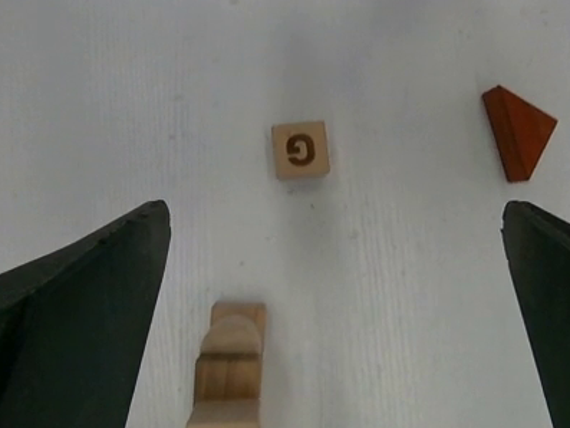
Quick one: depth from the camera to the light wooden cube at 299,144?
312 millimeters.
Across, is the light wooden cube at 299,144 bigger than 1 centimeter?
Yes.
